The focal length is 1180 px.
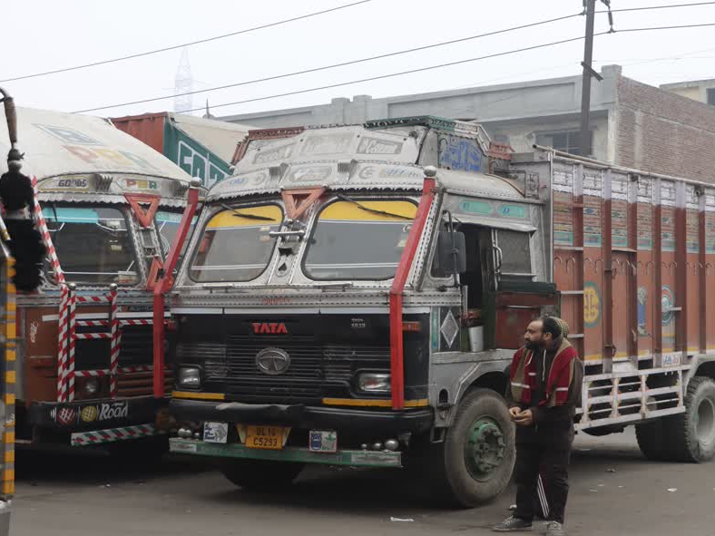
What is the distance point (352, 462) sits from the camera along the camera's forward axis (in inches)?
366

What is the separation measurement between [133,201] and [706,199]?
652 centimetres

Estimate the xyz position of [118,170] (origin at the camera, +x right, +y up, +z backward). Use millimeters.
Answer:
(-2431, 988, -12091)

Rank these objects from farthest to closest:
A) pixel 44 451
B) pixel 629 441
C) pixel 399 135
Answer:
pixel 629 441, pixel 44 451, pixel 399 135

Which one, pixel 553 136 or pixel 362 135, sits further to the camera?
pixel 553 136

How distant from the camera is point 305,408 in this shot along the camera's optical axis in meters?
9.44

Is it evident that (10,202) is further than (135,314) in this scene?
No

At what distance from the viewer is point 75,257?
454 inches

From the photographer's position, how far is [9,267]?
5505mm

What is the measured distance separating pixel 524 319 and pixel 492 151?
5.85 ft

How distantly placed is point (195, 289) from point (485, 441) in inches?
111

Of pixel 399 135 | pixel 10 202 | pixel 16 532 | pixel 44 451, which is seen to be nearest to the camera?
pixel 10 202

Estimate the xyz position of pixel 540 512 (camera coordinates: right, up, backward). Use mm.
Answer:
(1403, -1881, -8979)

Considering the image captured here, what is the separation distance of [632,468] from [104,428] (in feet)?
19.1

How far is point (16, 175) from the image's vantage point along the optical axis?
567 centimetres

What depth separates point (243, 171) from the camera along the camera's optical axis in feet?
36.1

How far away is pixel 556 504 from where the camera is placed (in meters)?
8.74

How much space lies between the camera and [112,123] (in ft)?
52.2

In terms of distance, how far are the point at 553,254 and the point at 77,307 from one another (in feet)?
14.6

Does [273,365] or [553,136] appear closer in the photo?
[273,365]

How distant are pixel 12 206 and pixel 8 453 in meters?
1.16

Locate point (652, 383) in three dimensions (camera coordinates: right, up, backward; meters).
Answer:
(3.20, -1.25, -12.66)

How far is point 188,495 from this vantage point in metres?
10.8
